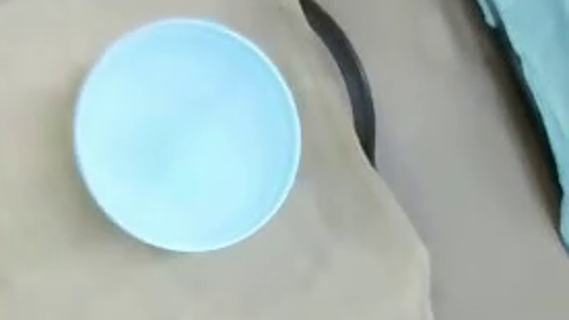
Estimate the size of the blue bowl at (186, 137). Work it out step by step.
True size ≈ 11.5 cm
Edge pixels: (187, 19), (187, 252)
Apparent size = 252 - 19 = 233 px
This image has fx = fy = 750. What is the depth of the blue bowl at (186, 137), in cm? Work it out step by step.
Distance = focal length * true size / apparent size = 750 * 11.5 / 233 = 37.0 cm
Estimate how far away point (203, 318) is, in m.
0.404
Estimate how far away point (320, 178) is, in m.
0.435
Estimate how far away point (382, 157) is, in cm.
47.1
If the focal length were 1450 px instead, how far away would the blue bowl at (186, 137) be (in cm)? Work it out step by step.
Distance = focal length * true size / apparent size = 1450 * 11.5 / 233 = 71.6 cm
